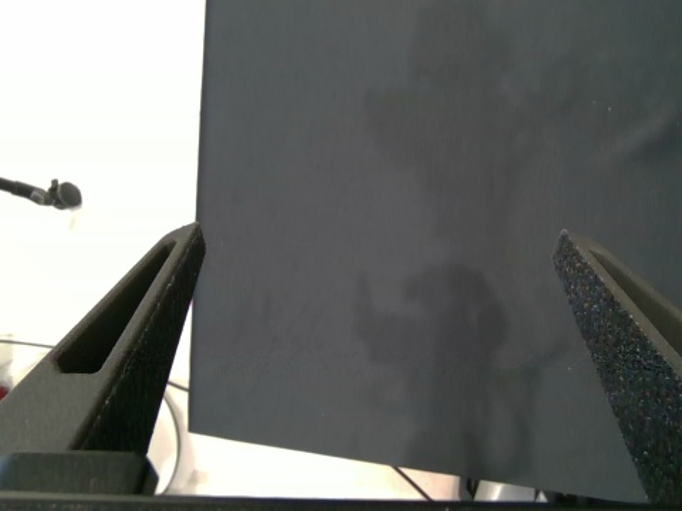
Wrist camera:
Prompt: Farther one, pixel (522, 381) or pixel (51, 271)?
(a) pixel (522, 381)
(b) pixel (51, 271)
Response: b

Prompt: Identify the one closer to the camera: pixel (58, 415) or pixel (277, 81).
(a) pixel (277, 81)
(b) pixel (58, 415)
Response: b

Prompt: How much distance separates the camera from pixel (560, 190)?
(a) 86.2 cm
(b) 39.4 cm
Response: b

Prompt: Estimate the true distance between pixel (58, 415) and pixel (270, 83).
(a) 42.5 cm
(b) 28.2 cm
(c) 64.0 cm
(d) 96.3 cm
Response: a

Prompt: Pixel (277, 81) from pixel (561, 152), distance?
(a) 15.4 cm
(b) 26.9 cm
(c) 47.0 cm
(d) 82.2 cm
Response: b

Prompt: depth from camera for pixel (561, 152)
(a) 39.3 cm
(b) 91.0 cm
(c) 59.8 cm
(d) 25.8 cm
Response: a

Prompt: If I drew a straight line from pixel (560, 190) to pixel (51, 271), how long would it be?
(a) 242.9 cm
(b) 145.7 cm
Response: b

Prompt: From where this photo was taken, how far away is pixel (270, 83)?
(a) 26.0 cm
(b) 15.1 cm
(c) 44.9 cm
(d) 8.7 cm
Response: c

